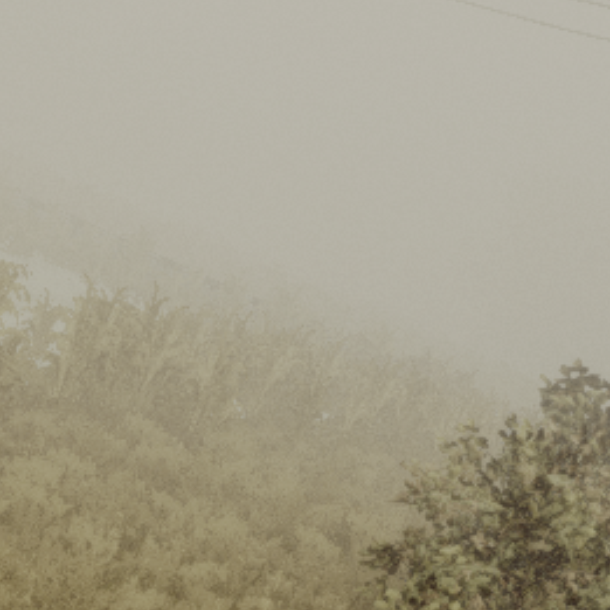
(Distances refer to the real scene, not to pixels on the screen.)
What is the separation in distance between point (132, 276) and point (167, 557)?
17333mm

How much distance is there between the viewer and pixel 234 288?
24.4 meters

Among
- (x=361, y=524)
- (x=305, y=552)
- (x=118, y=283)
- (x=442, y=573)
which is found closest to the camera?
(x=442, y=573)

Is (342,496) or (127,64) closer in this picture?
(342,496)

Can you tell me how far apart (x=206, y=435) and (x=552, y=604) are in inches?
257

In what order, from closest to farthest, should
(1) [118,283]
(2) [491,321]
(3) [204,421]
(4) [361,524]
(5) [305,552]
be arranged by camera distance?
1. (5) [305,552]
2. (4) [361,524]
3. (3) [204,421]
4. (1) [118,283]
5. (2) [491,321]

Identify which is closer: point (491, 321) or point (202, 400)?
point (202, 400)

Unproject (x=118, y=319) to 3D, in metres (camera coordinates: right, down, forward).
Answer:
(-2.56, 0.29, 11.01)

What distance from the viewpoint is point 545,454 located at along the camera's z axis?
21.9 ft

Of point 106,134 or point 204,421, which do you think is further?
point 106,134

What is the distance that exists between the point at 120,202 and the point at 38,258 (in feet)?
85.7

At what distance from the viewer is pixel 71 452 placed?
27.9ft

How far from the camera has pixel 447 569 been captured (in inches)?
231

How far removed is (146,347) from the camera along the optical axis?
10.6m

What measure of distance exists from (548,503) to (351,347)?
17.6 m

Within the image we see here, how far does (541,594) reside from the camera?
19.7ft

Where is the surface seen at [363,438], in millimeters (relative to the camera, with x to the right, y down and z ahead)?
(1106, 2499, 13454)

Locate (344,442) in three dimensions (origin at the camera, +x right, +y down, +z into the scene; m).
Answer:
(0.71, 2.39, 12.45)

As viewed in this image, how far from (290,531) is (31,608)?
371cm

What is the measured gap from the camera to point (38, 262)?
26.4 metres

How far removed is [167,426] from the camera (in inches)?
443

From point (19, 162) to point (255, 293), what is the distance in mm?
15311
